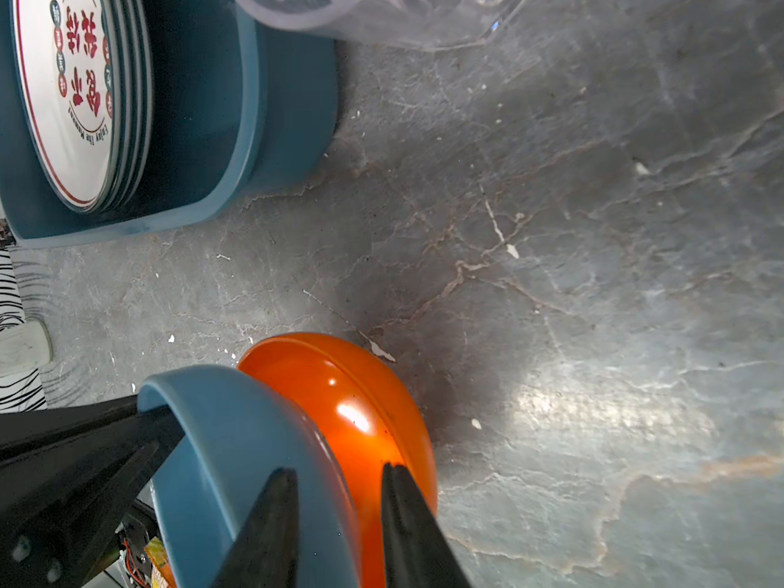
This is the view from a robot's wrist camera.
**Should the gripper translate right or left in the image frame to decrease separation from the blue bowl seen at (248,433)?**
Left

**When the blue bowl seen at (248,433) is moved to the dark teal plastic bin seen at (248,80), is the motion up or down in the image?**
Up

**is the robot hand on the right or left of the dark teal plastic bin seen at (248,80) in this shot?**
Right

